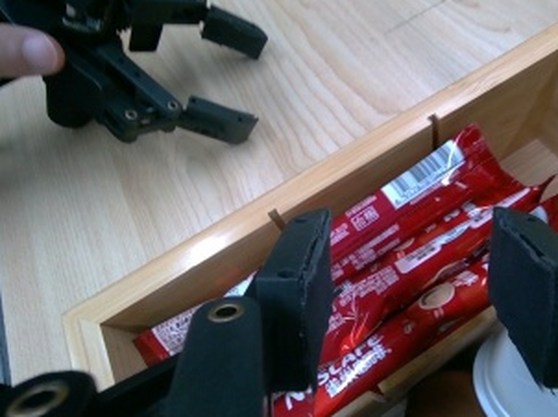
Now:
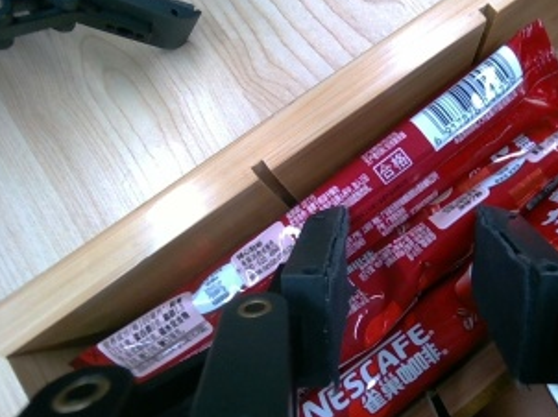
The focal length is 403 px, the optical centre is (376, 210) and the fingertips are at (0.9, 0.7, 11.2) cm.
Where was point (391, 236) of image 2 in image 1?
[365, 272]
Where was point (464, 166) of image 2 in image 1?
[422, 223]
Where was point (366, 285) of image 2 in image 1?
[344, 309]
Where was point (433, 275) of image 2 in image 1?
[393, 307]
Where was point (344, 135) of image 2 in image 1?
[334, 197]
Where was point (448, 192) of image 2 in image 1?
[409, 242]
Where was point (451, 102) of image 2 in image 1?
[410, 176]
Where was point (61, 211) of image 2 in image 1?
[142, 257]
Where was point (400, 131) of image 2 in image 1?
[372, 195]
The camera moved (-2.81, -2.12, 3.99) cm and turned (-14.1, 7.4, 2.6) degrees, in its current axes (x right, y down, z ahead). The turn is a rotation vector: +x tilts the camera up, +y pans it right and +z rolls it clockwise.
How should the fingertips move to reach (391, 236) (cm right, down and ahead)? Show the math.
Same point in image 1: (365, 272)
Lens distortion: small
With the camera's turn undone = (365, 272) rotated by (14.1, -7.4, -2.6) degrees = (313, 174)
Parallax in x = 313 - 391 = -78 px
Pixels from centre = 313 - 376 = -63 px
Depth = (focal length × move right - pixels from centre × move ahead) / parallax = (403 × (-2.81) - (-63) × 3.99) / (-78) = (-1132.43 - (-251.37)) / (-78) = -881.06 / (-78) = 11.3 cm
Right of the camera = (x - centre x) × depth / focal length = (391 - 376) × 11.3 / 403 = 0.4 cm
Down from the camera = (y - centre y) × depth / focal length = (236 - 210) × 11.3 / 403 = 0.7 cm
Offset = (right, down, depth) - fingertips = (0.4, 0.7, 11.3) - (0.9, 0.7, 11.2) = (-0.5, 0.0, 0.1) cm
Between the fingers? yes
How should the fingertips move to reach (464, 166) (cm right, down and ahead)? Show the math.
Same point in image 1: (422, 223)
Lens distortion: small
With the camera's turn undone = (422, 223) rotated by (14.1, -7.4, -2.6) degrees = (368, 122)
Parallax in x = 368 - 464 = -96 px
Pixels from centre = 368 - 376 = -8 px
Depth = (focal length × move right - pixels from centre × move ahead) / parallax = (403 × (-2.81) - (-8) × 3.99) / (-96) = (-1132.43 - (-31.92)) / (-96) = -1100.51 / (-96) = 11.5 cm
Right of the camera = (x - centre x) × depth / focal length = (464 - 376) × 11.5 / 403 = 2.5 cm
Down from the camera = (y - centre y) × depth / focal length = (166 - 210) × 11.5 / 403 = -1.3 cm
Offset = (right, down, depth) - fingertips = (2.5, -1.3, 11.5) - (0.9, 0.7, 11.2) = (1.6, -2.0, 0.3) cm
Between the fingers? maybe
